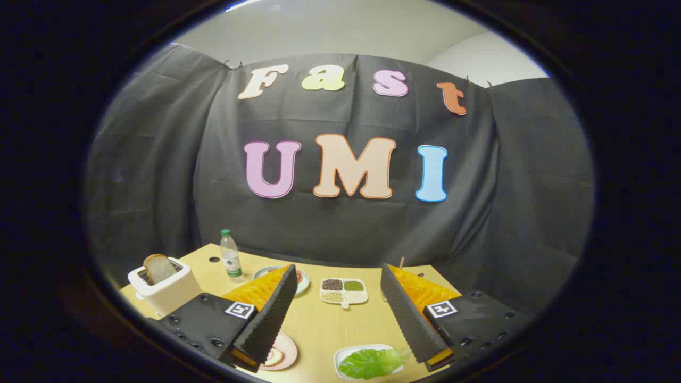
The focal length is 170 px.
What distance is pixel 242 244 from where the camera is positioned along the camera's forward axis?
2.687 feet

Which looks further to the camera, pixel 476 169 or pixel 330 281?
pixel 476 169

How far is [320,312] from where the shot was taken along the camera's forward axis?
1.331 ft

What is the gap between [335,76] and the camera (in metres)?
0.724

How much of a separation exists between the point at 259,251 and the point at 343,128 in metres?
0.846

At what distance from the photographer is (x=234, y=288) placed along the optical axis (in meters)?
0.440

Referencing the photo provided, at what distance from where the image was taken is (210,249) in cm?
66.7

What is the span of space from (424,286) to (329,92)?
957mm

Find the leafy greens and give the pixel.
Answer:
(372, 363)

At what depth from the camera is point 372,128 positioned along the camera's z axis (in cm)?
76.5

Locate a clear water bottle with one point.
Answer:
(231, 256)

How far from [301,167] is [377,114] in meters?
0.478

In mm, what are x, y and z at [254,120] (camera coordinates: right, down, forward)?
(-477, -473, 747)

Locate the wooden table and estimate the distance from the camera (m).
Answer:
(319, 324), 0.348 m

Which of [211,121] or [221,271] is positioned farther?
[211,121]

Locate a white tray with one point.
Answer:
[340, 355]

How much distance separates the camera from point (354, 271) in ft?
2.291

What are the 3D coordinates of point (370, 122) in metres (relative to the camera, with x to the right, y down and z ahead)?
(0.121, -0.418, 0.761)

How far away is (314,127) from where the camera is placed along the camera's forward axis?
2.489 feet

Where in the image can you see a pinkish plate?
(291, 351)

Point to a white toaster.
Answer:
(166, 290)

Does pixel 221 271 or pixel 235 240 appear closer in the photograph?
pixel 221 271

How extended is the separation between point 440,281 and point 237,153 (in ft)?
3.830
